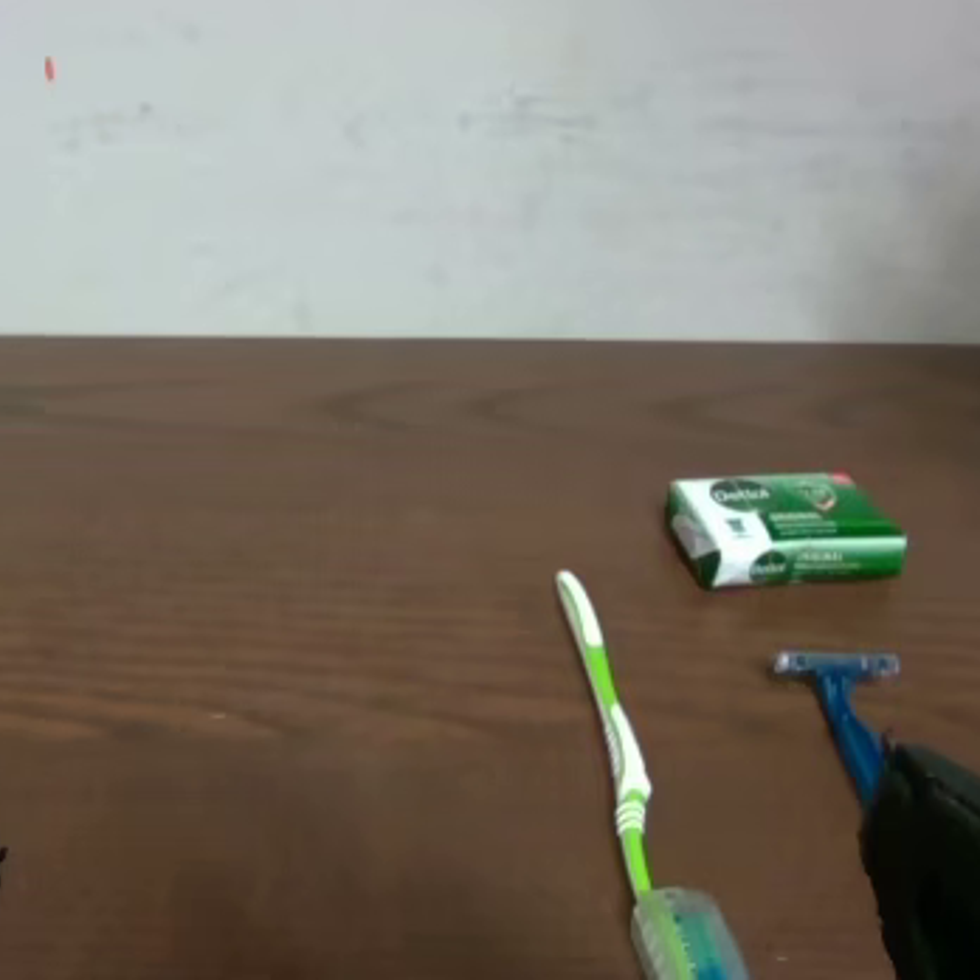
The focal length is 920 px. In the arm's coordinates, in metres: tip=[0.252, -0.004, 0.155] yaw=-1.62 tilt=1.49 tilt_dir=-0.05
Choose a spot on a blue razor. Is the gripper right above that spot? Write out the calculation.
Blue razor: pixel (834, 668)
Going straight down, the gripper lands: below the image
Error right in the image ≈ 0.163 m
Error up in the image ≈ 0.189 m
Image right, in the arm's axes = (cos(yaw), sin(yaw)) = (cos(-1.62), sin(-1.62)) = (-0.049, -0.999)
Image up, in the arm's axes = (-sin(yaw), cos(yaw)) = (0.999, -0.049)
Move = error right × image right + error up × image up = 0.163 × (-0.049, -0.999) + 0.189 × (0.999, -0.049) = (0.181, -0.172) m
New position = tip + move = (0.252, -0.004) + (0.181, -0.172) = (0.433, -0.176) m
Length of the move = √(0.181² + (-0.172)²) = 0.250 m
Lined up (within 0.02 m)? 0.250 ≥ 0.02, so no
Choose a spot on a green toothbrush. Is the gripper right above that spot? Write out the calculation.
Green toothbrush: pixel (677, 922)
Going straight down, the gripper lands: below the image
Error right in the image ≈ 0.079 m
Error up in the image ≈ 0.087 m
Image right, in the arm's axes = (cos(yaw), sin(yaw)) = (cos(-1.62), sin(-1.62)) = (-0.049, -0.999)
Image up, in the arm's axes = (-sin(yaw), cos(yaw)) = (0.999, -0.049)
Move = error right × image right + error up × image up = 0.079 × (-0.049, -0.999) + 0.087 × (0.999, -0.049) = (0.083, -0.083) m
New position = tip + move = (0.252, -0.004) + (0.083, -0.083) = (0.335, -0.087) m
Length of the move = √(0.083² + (-0.083)²) = 0.117 m
Lined up (within 0.02 m)? 0.117 ≥ 0.02, so no
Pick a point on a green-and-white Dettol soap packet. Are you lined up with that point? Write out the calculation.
Green-and-white Dettol soap packet: pixel (789, 528)
Going straight down, the gripper lands: below the image
Error right in the image ≈ 0.165 m
Error up in the image ≈ 0.255 m
Image right, in the arm's axes = (cos(yaw), sin(yaw)) = (cos(-1.62), sin(-1.62)) = (-0.049, -0.999)
Image up, in the arm's axes = (-sin(yaw), cos(yaw)) = (0.999, -0.049)
Move = error right × image right + error up × image up = 0.165 × (-0.049, -0.999) + 0.255 × (0.999, -0.049) = (0.247, -0.177) m
New position = tip + move = (0.252, -0.004) + (0.247, -0.177) = (0.499, -0.181) m
Length of the move = √(0.247² + (-0.177)²) = 0.304 m
Lined up (within 0.02 m)? 0.304 ≥ 0.02, so no
